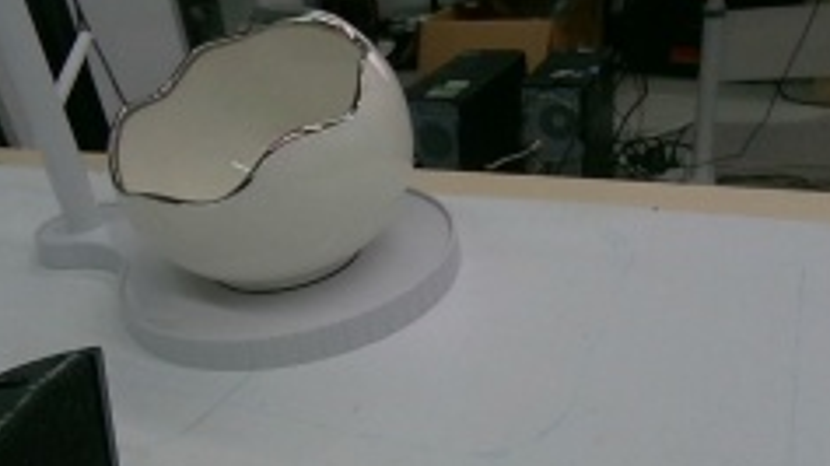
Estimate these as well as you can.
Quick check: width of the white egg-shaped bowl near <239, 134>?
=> 12.2 cm
